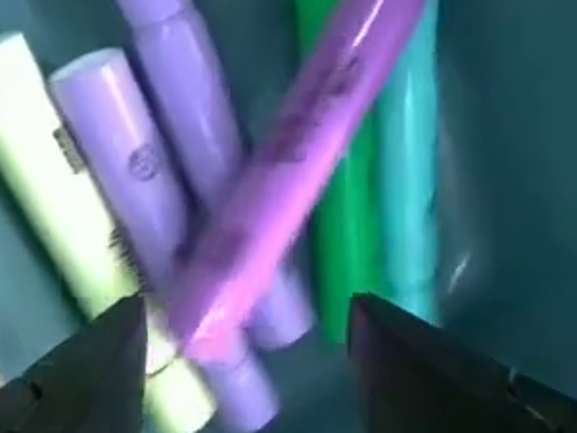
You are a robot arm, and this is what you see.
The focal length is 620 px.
How far is the spot at pixel (288,221) from me, looking through this camera (millimeters)?
145
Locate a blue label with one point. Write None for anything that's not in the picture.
None
